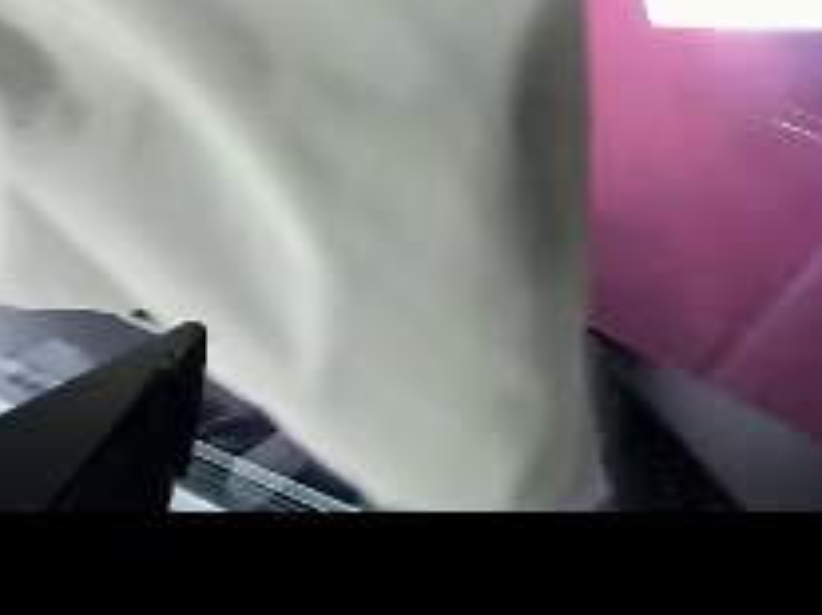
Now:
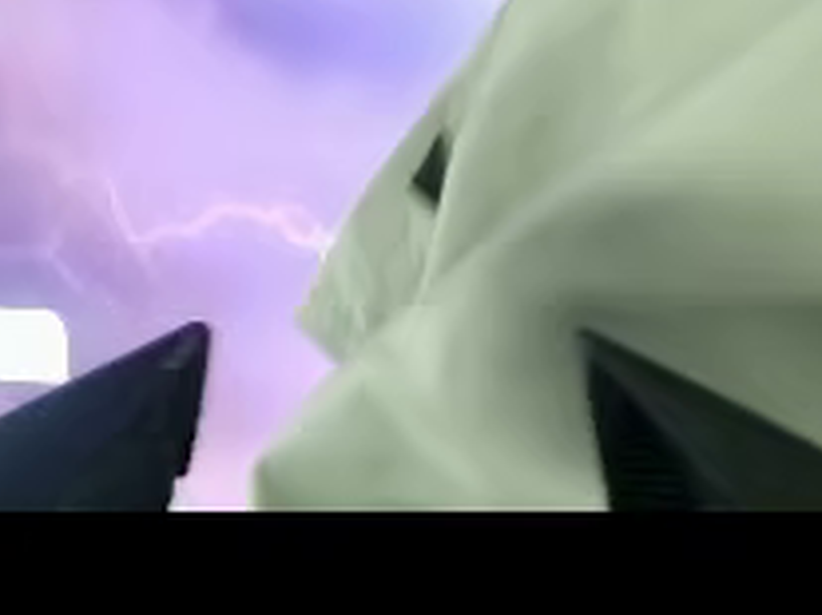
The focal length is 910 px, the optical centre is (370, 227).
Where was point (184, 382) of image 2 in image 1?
on the gripper
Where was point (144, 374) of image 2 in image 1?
on the gripper
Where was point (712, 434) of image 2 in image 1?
on the gripper
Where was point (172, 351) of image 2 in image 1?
on the gripper
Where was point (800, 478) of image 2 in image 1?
on the gripper
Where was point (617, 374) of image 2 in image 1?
on the gripper
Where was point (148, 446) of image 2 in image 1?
on the gripper
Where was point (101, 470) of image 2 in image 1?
on the gripper
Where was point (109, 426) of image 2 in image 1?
on the gripper
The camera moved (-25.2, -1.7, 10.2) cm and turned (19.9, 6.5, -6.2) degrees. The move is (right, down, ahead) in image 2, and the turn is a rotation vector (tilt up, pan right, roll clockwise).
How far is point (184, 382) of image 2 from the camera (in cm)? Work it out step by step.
Same point in image 1: it moves with the camera, so can't triangulate
Depth by eye ≈ 15.3 cm
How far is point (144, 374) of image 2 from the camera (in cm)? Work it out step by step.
Same point in image 1: it moves with the camera, so can't triangulate
Depth by eye ≈ 14.0 cm
